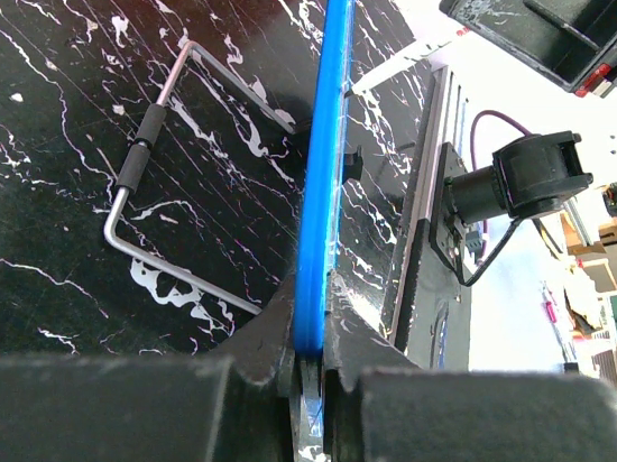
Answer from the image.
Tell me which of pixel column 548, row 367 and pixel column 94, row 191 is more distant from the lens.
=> pixel column 548, row 367
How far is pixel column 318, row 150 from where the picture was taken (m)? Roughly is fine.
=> 0.09
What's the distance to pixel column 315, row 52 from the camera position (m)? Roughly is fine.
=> 0.42
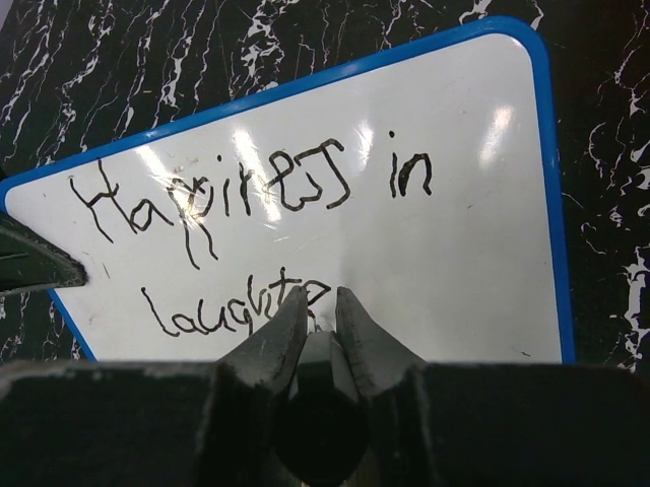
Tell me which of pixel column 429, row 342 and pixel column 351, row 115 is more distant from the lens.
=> pixel column 429, row 342
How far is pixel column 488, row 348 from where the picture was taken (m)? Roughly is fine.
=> 0.20
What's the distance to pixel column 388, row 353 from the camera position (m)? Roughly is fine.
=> 0.09
